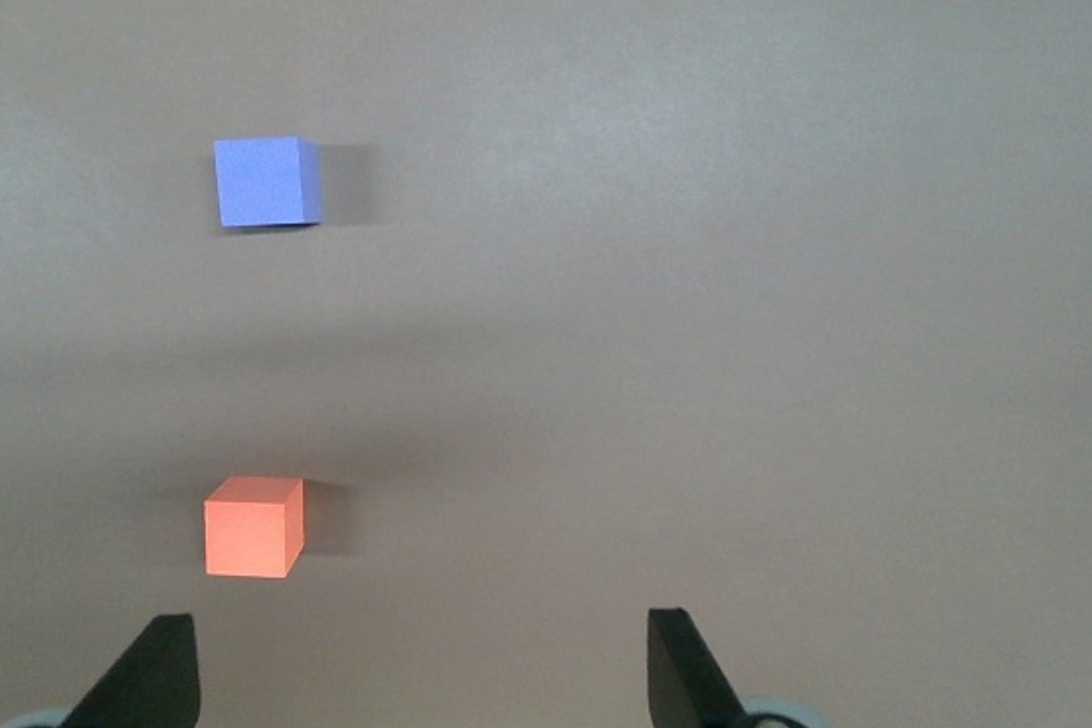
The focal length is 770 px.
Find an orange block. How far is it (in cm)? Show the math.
Position in the image: (256, 539)
Endpoints: (254, 477), (254, 576)
Span in pixels = 576 - 477 = 99 px
Real span ≈ 7.9 cm
Depth = focal length × real span / span in pixels = 770 × 7.9 / 99 = 61.4 cm
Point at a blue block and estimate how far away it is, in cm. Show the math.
Position in the image: (268, 175)
Endpoints: (265, 140), (269, 225)
Span in pixels = √((269 - 265)² + (225 - 140)²) = 85 px
Real span ≈ 5.9 cm
Depth = focal length × real span / span in pixels = 770 × 5.9 / 85 = 53.4 cm
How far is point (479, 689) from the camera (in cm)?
67.1
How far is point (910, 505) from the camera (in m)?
0.629
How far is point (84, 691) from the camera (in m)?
0.684
